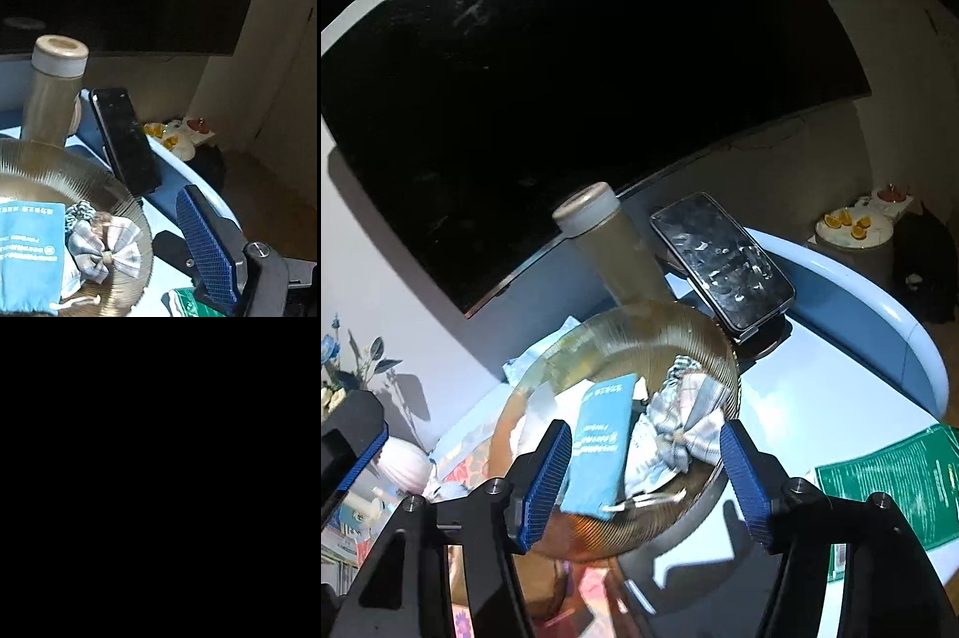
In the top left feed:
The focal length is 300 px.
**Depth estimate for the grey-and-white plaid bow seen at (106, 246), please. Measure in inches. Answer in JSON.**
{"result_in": 12.0}

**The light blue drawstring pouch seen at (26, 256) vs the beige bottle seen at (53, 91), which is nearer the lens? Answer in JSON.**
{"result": "light blue drawstring pouch"}

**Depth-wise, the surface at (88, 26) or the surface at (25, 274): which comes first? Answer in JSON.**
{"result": "surface at (25, 274)"}

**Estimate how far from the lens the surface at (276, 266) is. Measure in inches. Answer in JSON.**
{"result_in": 3.1}

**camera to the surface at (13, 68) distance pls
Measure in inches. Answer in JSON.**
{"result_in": 18.5}

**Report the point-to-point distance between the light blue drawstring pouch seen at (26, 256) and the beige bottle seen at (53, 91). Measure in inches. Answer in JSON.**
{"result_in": 7.9}

